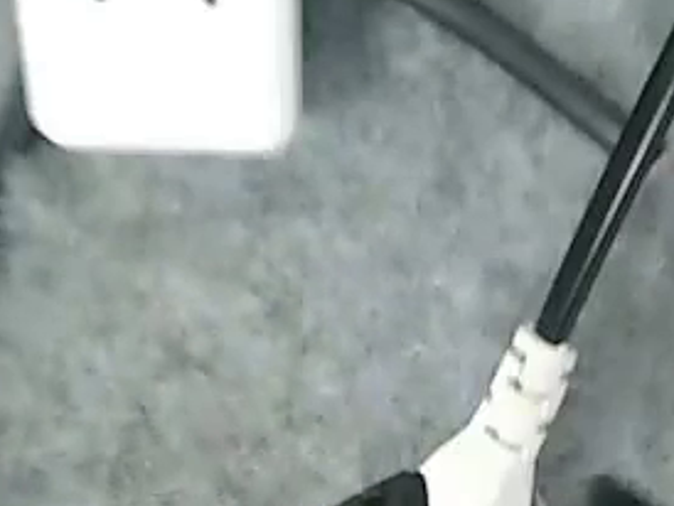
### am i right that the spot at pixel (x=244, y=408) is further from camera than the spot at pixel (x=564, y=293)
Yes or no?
yes

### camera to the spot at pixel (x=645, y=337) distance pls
about 15.5 cm

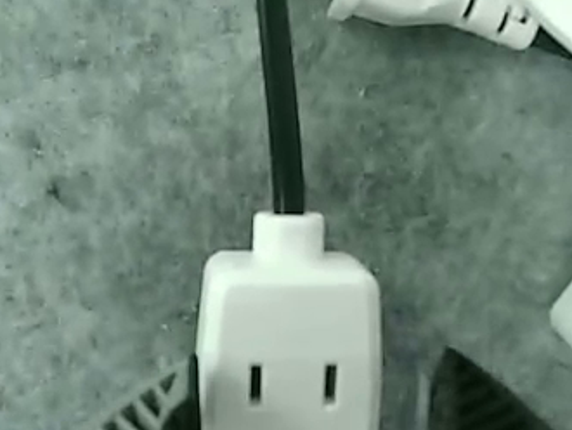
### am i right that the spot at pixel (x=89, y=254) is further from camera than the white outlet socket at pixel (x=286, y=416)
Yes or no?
yes

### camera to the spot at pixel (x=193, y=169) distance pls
about 15.1 cm

